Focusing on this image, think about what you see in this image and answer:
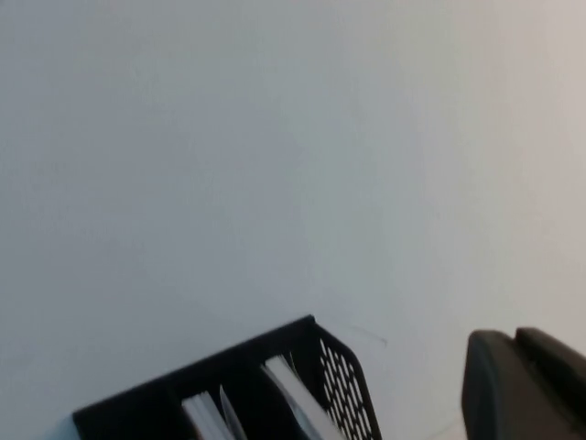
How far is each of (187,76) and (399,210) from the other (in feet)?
0.935

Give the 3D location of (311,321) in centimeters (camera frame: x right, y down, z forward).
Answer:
(2.5, 10.5, 61.6)

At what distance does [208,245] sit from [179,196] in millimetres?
58

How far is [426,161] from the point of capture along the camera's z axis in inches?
25.22

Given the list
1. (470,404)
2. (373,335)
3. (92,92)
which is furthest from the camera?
(373,335)

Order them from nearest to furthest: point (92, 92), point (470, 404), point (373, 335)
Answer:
point (470, 404)
point (92, 92)
point (373, 335)

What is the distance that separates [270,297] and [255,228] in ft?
0.264

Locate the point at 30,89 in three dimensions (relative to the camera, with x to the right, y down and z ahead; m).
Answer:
(-0.211, -0.113, 0.455)

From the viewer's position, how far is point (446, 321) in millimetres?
713

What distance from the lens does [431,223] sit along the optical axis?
0.665 meters

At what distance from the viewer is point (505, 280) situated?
0.744m

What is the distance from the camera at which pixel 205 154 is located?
527 millimetres

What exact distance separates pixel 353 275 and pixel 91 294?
0.286 metres

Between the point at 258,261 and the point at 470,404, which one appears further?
the point at 258,261

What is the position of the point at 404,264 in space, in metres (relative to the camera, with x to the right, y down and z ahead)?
(0.137, 0.044, 0.662)

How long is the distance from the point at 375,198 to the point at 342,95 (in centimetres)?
12.2

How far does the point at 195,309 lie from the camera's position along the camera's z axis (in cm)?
55.7

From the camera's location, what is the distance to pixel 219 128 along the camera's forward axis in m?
0.527

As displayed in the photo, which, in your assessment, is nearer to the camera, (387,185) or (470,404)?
(470,404)

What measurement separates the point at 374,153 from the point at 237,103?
0.167 metres

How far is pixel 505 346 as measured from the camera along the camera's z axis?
100 millimetres

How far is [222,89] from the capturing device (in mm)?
520
